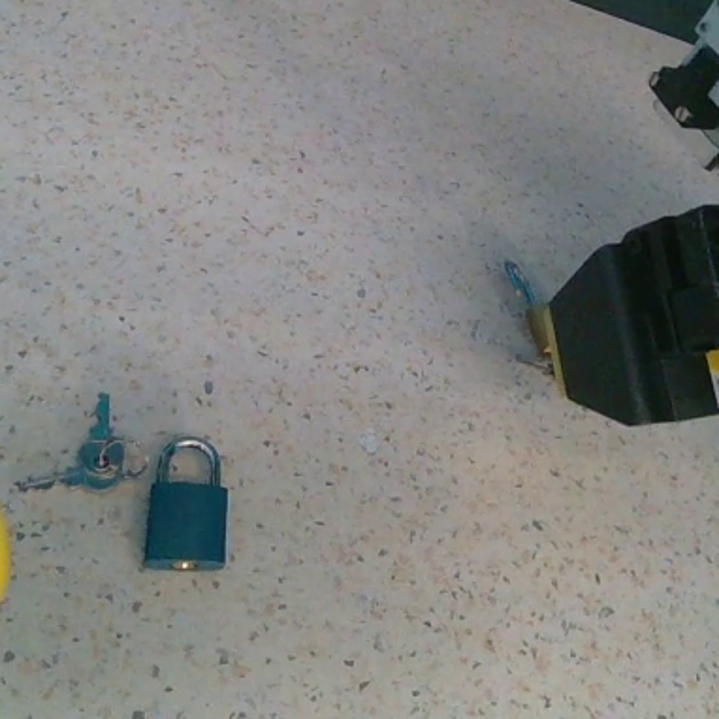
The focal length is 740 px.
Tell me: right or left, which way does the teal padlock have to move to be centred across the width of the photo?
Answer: right
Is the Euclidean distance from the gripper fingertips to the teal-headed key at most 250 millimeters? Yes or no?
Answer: Yes
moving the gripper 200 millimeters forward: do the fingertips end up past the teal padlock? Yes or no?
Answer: Yes
